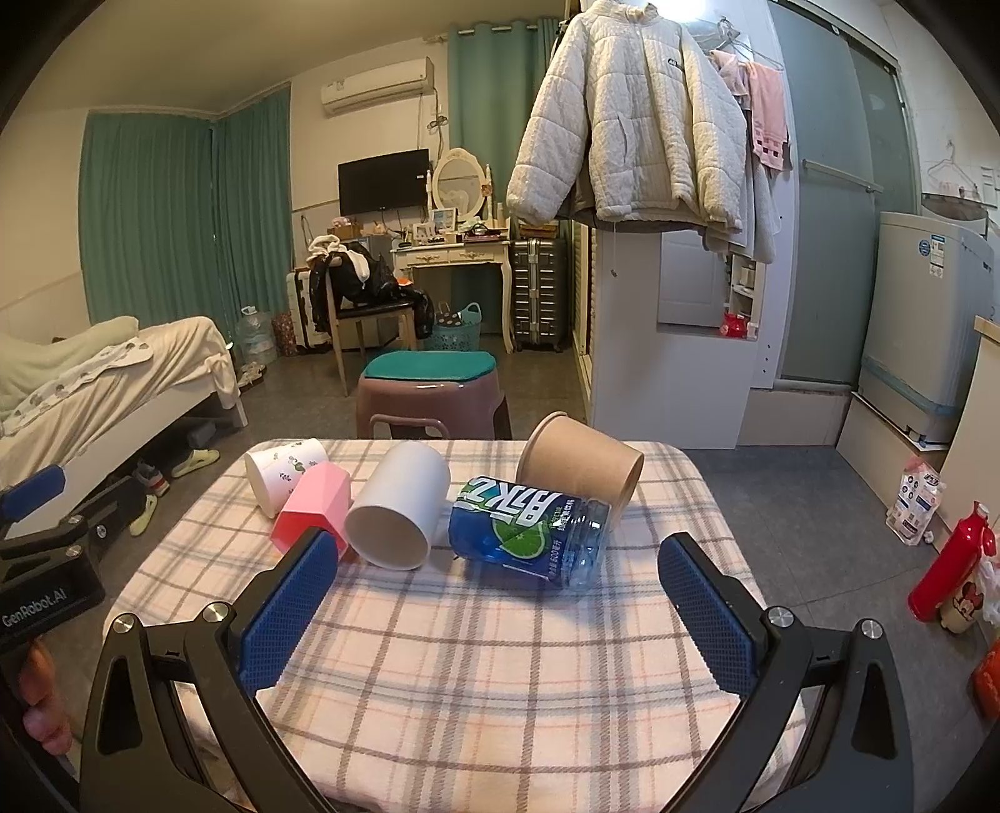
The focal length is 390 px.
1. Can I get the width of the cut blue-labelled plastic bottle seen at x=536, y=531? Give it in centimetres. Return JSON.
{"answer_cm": 6.1}
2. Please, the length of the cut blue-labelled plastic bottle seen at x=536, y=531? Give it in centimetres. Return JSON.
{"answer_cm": 11.1}
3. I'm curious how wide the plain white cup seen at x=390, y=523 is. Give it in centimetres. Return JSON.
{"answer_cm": 6.6}
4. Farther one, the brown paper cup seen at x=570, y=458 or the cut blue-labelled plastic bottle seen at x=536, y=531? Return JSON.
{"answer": "brown paper cup"}
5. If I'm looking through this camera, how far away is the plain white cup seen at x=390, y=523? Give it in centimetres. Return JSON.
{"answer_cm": 27.4}
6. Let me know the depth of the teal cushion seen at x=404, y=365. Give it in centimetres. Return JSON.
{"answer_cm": 88.6}
